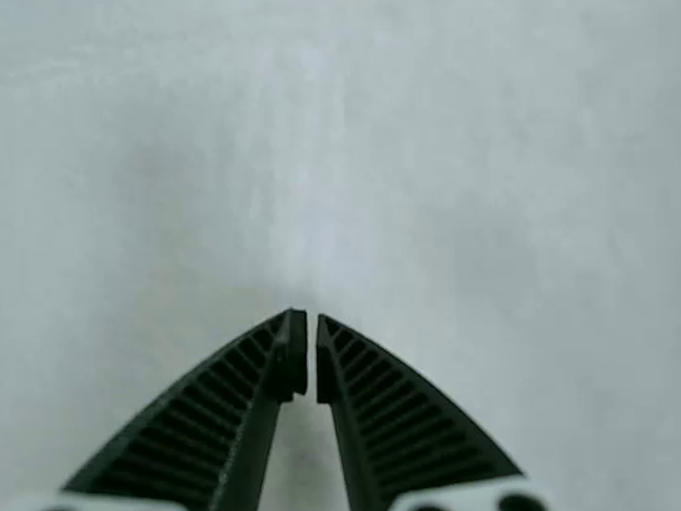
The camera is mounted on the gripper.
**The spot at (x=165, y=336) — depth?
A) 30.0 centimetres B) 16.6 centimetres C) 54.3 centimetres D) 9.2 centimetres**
B

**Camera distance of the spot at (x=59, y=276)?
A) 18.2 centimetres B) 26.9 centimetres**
A

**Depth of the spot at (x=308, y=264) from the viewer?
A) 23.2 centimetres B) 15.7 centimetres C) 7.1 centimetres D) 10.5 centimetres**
B

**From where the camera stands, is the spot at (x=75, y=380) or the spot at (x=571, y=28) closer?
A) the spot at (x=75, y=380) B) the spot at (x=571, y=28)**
B

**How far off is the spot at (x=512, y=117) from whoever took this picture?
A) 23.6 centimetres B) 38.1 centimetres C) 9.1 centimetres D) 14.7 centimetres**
D

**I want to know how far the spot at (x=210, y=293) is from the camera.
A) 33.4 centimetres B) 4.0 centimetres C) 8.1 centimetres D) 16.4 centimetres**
D

